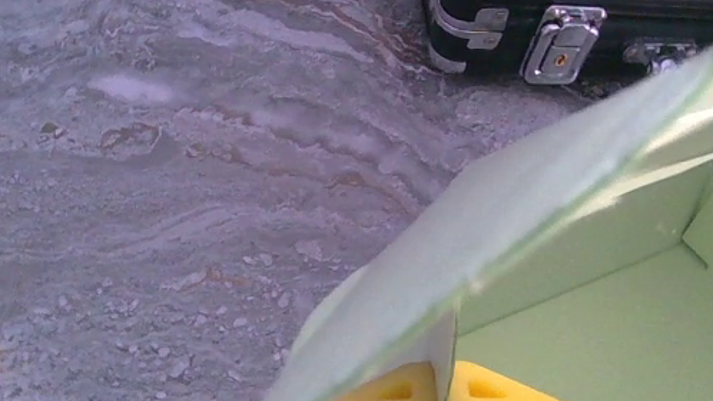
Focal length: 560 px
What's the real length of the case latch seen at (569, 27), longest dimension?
I'd say 1.5 inches.
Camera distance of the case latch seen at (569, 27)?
Maybe 8.8 inches.
